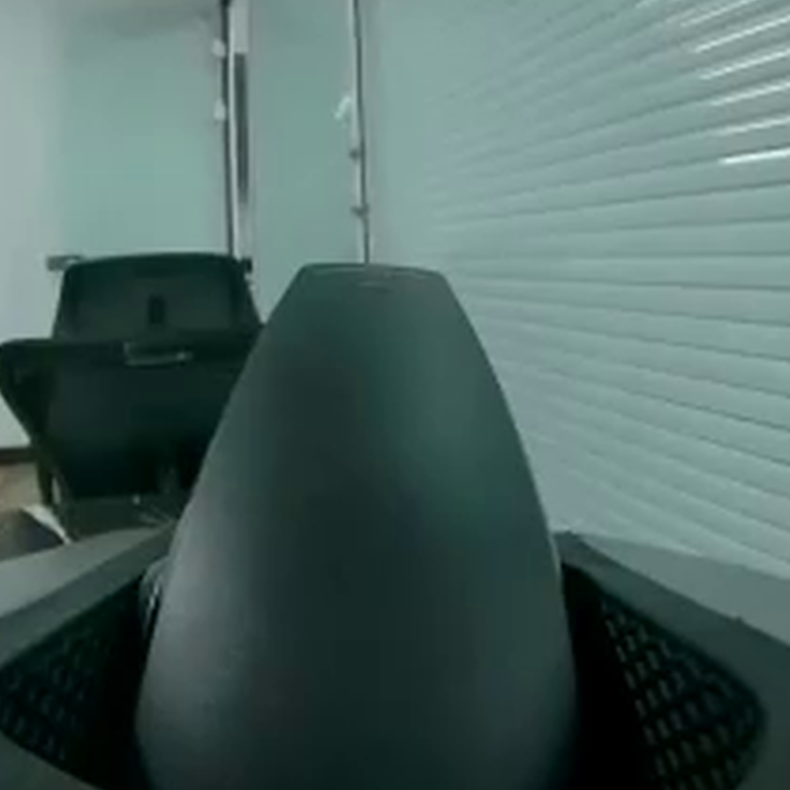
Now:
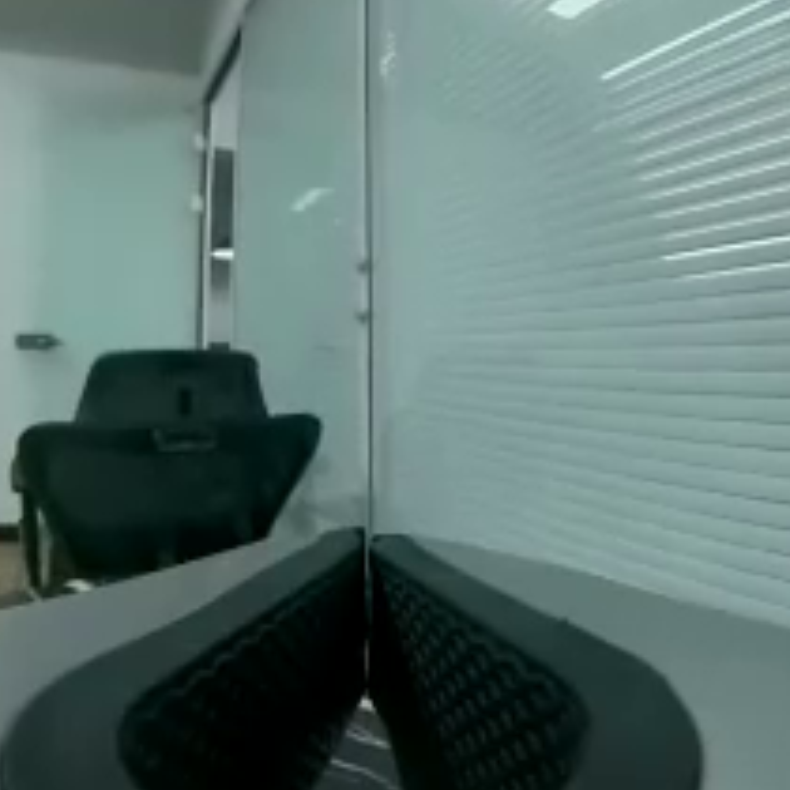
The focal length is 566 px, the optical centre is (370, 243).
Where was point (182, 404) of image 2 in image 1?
[153, 313]
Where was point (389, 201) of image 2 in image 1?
[379, 79]
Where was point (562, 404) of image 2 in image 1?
[561, 306]
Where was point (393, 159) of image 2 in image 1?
[381, 31]
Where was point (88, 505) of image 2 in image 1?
[69, 422]
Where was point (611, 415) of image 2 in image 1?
[619, 320]
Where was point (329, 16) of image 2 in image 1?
out of view
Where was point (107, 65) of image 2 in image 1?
out of view
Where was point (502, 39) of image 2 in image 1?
out of view
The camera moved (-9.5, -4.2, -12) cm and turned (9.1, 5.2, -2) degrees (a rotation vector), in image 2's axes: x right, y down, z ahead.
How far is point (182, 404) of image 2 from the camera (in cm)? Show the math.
Same point in image 1: (153, 313)
Lens distortion: too large to triangulate
Depth by eye: about 87.7 cm
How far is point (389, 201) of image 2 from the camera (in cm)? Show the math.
Same point in image 1: (379, 79)
Lens distortion: small
With the camera's turn undone = (379, 79) rotated by (-9.1, -5.2, 2) degrees = (332, 172)
Parallax in x = 332 - 389 = -57 px
Pixels from centre = 332 - 370 = -38 px
Depth = (focal length * move right - pixels from centre * move ahead) / parallax = (566 * (-9.5) - (-38) * (-12)) / (-57) = (-5377 - 456) / (-57) = -5833 / (-57) = 102.3 cm
